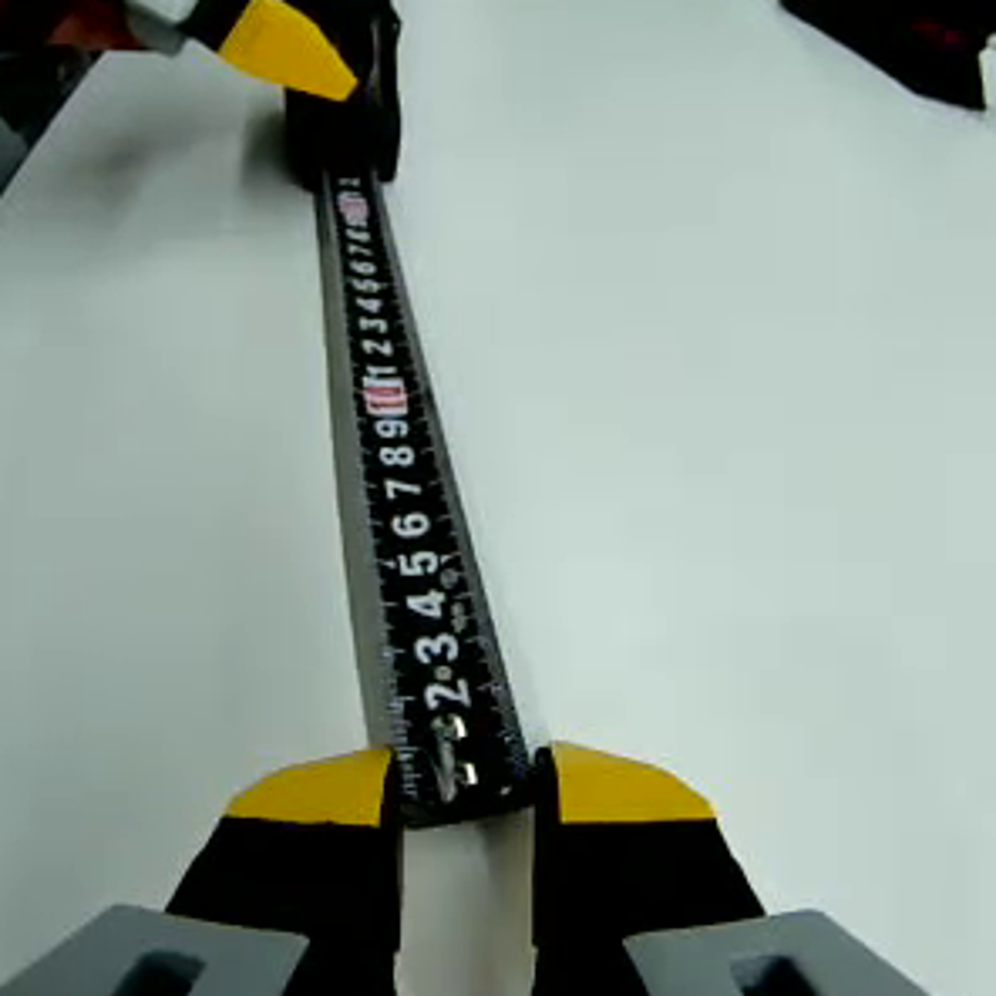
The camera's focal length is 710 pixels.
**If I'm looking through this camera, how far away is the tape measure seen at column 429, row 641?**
12.9 centimeters.

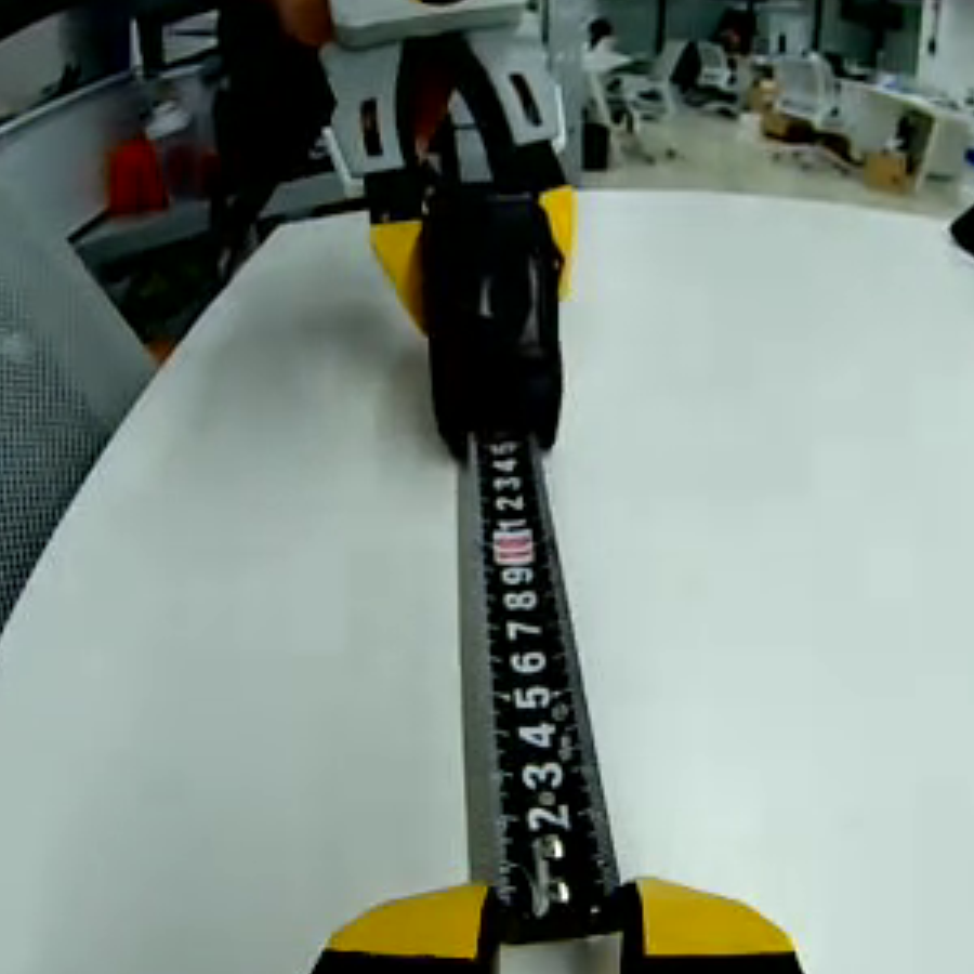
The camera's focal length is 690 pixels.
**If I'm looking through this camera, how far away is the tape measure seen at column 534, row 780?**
13.5 centimeters.

